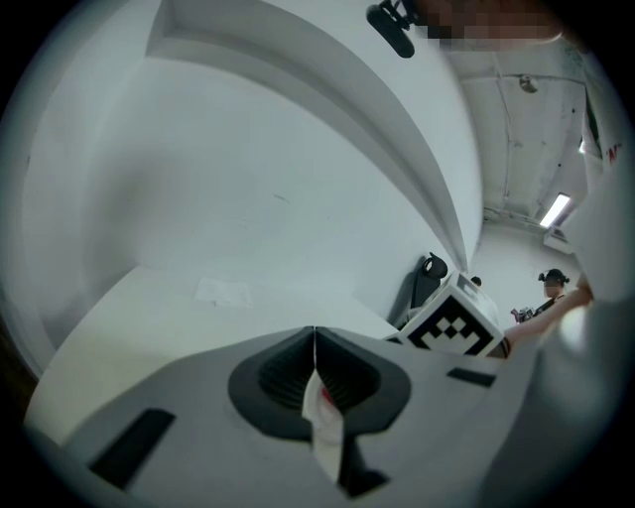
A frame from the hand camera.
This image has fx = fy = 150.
The z-distance from the camera to point (242, 229) is 37.1cm.
The estimated depth of point (203, 197) from the camera is 29.9cm.
The camera's distance to point (422, 261) comes out to 103.0cm.
